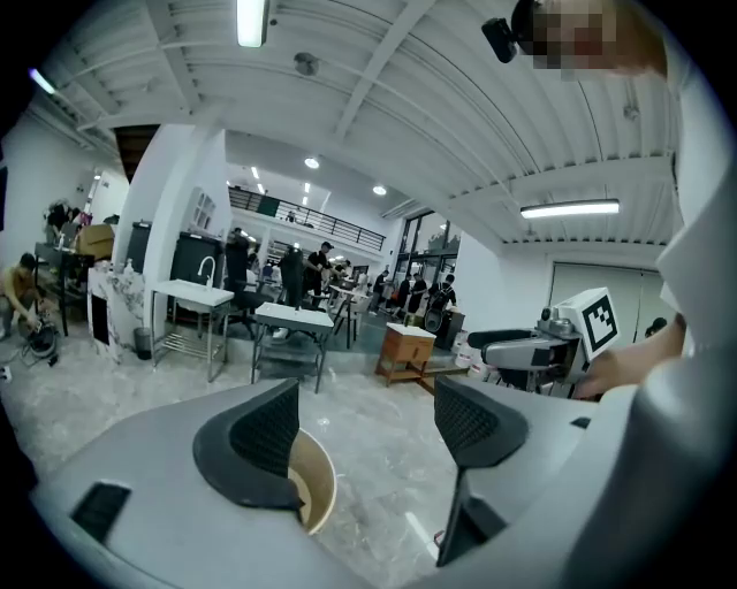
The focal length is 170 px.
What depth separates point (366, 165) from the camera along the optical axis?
1.883 m

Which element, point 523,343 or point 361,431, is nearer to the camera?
point 523,343

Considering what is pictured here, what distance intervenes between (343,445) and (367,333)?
97.32 inches

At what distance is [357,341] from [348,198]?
658.1cm

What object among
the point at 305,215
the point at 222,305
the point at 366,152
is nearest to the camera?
the point at 222,305

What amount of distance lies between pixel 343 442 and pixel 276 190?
8.485m

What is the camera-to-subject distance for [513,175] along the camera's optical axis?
4.918ft

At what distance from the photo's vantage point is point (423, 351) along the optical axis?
2.309 m

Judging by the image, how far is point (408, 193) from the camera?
231.0cm

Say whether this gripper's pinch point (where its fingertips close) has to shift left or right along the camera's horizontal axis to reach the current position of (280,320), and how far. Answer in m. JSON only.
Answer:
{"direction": "left", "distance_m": 0.796}

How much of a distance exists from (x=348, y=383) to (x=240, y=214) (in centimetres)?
757.0

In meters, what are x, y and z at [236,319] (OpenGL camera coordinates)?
(-1.657, -0.290, -1.862)

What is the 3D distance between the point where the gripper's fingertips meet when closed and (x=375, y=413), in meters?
1.845

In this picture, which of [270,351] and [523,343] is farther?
[270,351]

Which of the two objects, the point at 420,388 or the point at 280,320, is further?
the point at 420,388

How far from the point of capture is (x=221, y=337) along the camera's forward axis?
5.107 feet

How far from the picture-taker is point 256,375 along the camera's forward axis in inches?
62.51

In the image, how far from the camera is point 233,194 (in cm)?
554.4

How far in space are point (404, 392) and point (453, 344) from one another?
2.125 metres

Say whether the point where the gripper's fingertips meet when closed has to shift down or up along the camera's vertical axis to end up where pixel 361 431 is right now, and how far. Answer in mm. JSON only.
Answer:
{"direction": "down", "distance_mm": 1110}

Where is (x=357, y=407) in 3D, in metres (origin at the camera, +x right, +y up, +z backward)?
(-0.125, -1.139, -1.597)

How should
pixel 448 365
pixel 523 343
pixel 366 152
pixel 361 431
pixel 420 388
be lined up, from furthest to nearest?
1. pixel 448 365
2. pixel 420 388
3. pixel 366 152
4. pixel 361 431
5. pixel 523 343

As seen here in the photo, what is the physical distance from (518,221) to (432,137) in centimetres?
214.6

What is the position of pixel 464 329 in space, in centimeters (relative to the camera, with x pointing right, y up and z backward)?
(238.2, -84.7, -404.5)

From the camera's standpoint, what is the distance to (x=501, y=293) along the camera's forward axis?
3386 mm

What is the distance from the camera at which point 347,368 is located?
2266 millimetres

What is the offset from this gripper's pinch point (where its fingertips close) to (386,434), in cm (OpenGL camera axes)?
(13.7, -116.8, -119.1)
